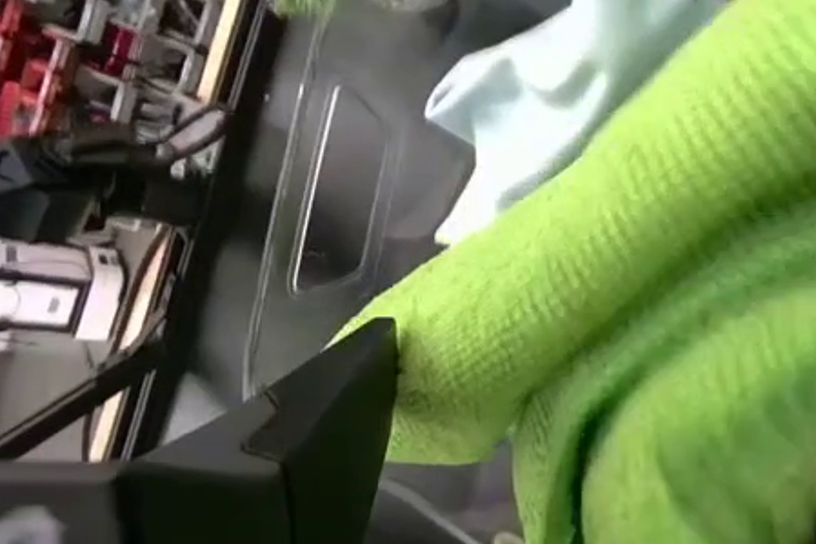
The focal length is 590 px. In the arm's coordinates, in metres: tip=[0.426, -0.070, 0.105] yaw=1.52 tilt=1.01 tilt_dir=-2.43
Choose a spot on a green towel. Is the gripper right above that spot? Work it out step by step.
Green towel: at (673, 384)
Where the gripper would land: (526, 339)
Gap right in the image ~ 0.033 m
Gap up in the image ~ -0.010 m
Image right, in the arm's axes = (cos(yaw), sin(yaw)) = (cos(1.52), sin(1.52)) = (0.051, 0.999)
Image up, in the arm's axes = (-sin(yaw), cos(yaw)) = (-0.999, 0.051)
Move = gap right * image right + gap up * image up = 0.033 * (0.051, 0.999) + (-0.010) * (-0.999, 0.051) = (0.012, 0.032) m
Target = tip + move = (0.426, -0.070) + (0.012, 0.032) = (0.438, -0.038) m
Distance to move = sqrt(0.012**2 + 0.032**2) = 0.034 m
Lined up (within 0.02 m)? 0.034 >= 0.02, so no
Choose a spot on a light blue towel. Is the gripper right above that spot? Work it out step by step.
Light blue towel: at (527, 97)
Where the gripper would land: (526, 339)
Gap right in the image ~ -0.043 m
Gap up in the image ~ 0.088 m
Image right, in the arm's axes = (cos(yaw), sin(yaw)) = (cos(1.52), sin(1.52)) = (0.051, 0.999)
Image up, in the arm's axes = (-sin(yaw), cos(yaw)) = (-0.999, 0.051)
Move = gap right * image right + gap up * image up = -0.043 * (0.051, 0.999) + 0.088 * (-0.999, 0.051) = (-0.090, -0.038) m
Target = tip + move = (0.426, -0.070) + (-0.090, -0.038) = (0.336, -0.108) m
Distance to move = sqrt((-0.090)**2 + (-0.038)**2) = 0.098 m
Lined up (within 0.02 m)? 0.098 >= 0.02, so no
